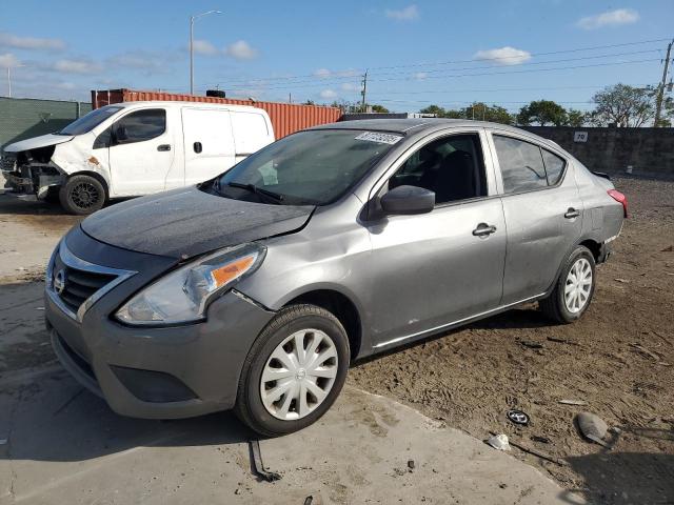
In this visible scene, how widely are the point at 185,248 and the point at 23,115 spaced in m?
24.0

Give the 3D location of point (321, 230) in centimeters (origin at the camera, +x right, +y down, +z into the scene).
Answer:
(-8, -12, 311)

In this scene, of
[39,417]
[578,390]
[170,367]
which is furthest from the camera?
[578,390]

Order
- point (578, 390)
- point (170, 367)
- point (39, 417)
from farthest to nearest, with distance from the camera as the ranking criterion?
1. point (578, 390)
2. point (39, 417)
3. point (170, 367)

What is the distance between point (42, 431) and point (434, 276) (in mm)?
2392

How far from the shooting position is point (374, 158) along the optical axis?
3.58 metres

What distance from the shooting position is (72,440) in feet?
9.67

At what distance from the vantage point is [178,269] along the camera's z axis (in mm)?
2717

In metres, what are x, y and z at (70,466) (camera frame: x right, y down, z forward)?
(-1.29, 1.03, 2.74)

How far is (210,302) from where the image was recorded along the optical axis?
268cm

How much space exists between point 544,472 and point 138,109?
9.02m

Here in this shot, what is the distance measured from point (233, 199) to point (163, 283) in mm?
1113

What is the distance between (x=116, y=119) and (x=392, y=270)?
785 cm

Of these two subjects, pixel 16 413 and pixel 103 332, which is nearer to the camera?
pixel 103 332

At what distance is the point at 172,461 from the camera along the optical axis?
2809mm

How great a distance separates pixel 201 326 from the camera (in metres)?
2.64

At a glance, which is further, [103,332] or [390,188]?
[390,188]

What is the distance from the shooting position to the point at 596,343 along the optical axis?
4582mm

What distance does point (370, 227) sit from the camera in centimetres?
329

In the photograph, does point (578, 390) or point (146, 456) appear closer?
point (146, 456)

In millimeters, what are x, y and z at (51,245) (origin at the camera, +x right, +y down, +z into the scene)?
(-3725, -89, 7391)

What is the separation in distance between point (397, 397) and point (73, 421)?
188cm

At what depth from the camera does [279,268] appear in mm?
2855
